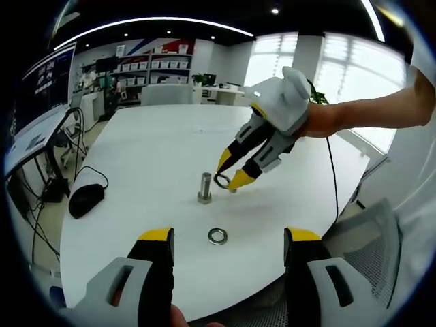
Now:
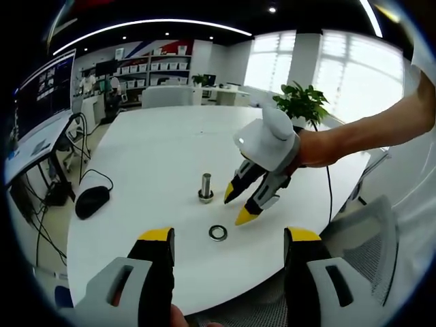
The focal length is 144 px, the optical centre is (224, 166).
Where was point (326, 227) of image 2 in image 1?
[328, 230]
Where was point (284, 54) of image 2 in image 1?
[285, 55]
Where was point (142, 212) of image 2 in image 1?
[138, 212]
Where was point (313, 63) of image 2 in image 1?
[314, 65]
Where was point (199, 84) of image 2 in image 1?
[199, 83]
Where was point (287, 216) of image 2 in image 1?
[288, 217]
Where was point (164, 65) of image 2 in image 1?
[165, 63]
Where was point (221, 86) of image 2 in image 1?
[221, 86]
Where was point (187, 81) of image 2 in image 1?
[187, 80]
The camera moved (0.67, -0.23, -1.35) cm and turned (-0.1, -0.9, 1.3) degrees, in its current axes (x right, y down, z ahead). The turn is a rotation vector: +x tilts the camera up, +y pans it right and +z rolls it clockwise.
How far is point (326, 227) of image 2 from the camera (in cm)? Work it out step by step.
In image 1: (328, 230)
Lens distortion: too large to triangulate
Estimated depth ≈ 29.1 cm
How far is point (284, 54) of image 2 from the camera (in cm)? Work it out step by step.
In image 1: (285, 55)
Lens distortion: too large to triangulate
Estimated depth ≈ 249.3 cm
